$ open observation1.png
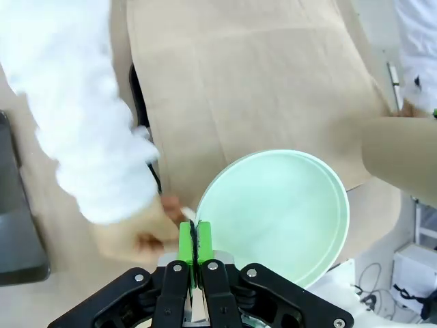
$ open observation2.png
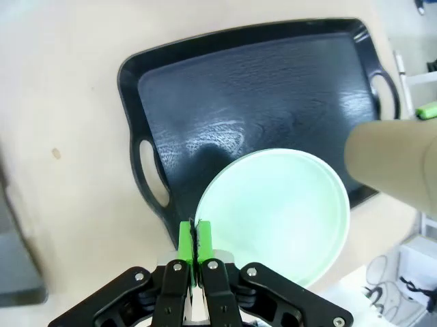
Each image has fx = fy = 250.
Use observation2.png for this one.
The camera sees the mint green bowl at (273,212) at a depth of 17.7 cm.
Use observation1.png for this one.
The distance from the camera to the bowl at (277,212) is 17.4 cm.
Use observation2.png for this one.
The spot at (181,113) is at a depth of 30.0 cm.
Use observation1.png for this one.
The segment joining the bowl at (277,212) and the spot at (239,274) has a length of 8.2 cm.
